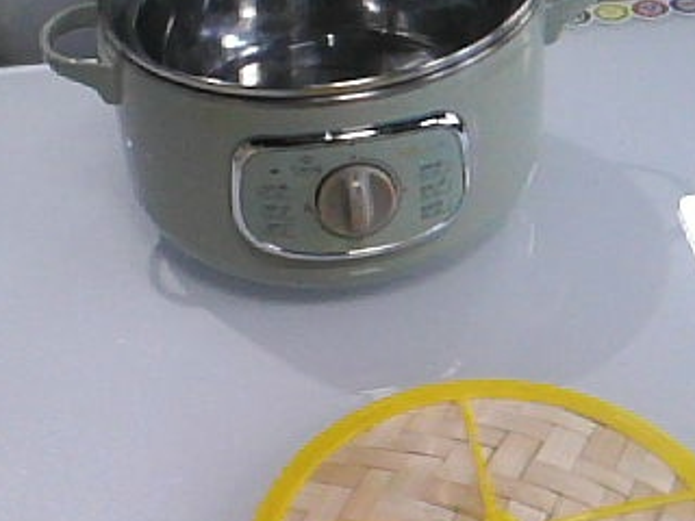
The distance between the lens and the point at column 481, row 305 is 60 centimetres.
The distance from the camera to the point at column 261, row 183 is 53 centimetres.
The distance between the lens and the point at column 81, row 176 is 71 centimetres.
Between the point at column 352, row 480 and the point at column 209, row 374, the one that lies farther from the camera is the point at column 209, row 374.
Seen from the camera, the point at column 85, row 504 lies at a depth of 51 centimetres.
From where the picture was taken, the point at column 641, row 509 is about 46 centimetres away.
